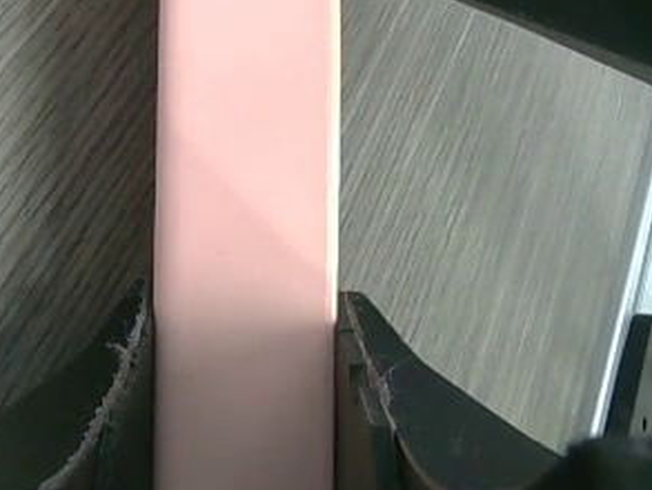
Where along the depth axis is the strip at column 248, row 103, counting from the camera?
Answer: 12.7 centimetres
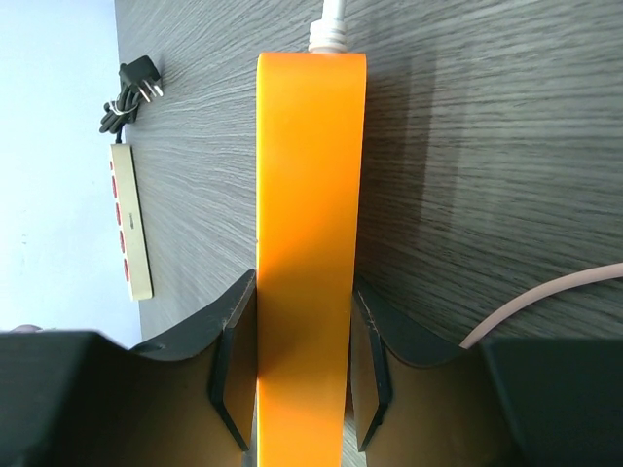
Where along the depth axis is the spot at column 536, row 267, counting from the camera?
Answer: 9.8 centimetres
